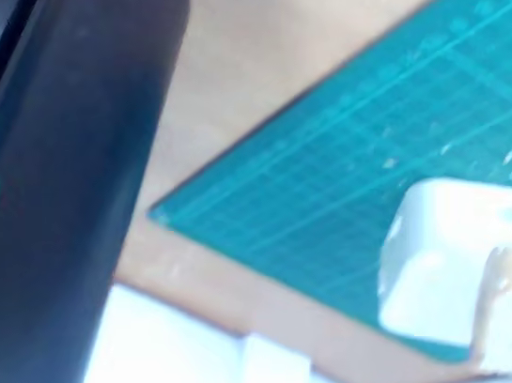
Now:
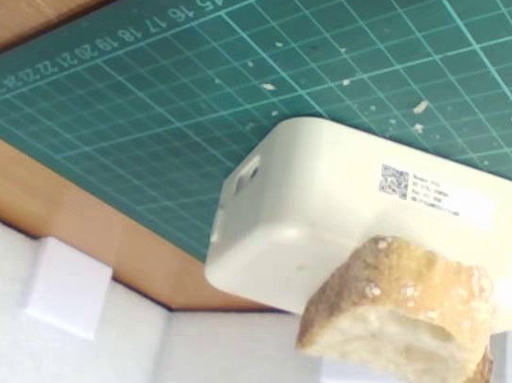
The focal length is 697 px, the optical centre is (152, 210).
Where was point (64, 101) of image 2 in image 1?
[245, 205]
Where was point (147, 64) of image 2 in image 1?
[298, 164]
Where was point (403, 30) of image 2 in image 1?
[476, 100]
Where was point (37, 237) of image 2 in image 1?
[241, 335]
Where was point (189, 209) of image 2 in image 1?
[359, 284]
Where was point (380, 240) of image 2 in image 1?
[498, 248]
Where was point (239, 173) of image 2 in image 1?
[389, 236]
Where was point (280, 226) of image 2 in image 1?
[422, 260]
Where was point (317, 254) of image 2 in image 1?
[459, 279]
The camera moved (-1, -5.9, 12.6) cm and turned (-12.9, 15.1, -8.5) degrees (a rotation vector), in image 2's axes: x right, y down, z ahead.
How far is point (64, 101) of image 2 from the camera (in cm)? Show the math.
Match in image 1: (245, 205)
Lens distortion: small
Corrected for the turn = (245, 205) rotated by (12.9, -15.1, 8.5) degrees = (72, 45)
Shift in y = 45 - 101 = -56 px
Pixels from centre = 45 - 210 = -165 px
Depth = (focal length × move down - pixels from centre × move ahead) / shift = (697 × (-5.9) - (-165) × 12.6) / (-56) = (-4112.3 - (-2079)) / (-56) = -2033.3 / (-56) = 36.3 cm
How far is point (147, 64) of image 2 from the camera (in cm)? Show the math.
Match in image 1: (298, 164)
Lens distortion: small
Corrected for the turn = (298, 164) rotated by (12.9, -15.1, 8.5) degrees = (131, 13)
Shift in y = 13 - 64 = -51 px
Pixels from centre = 13 - 210 = -197 px
Depth = (focal length × move down - pixels from centre × move ahead) / shift = (697 × (-5.9) - (-197) × 12.6) / (-51) = (-4112.3 - (-2482.2)) / (-51) = -1630.1 / (-51) = 32.0 cm
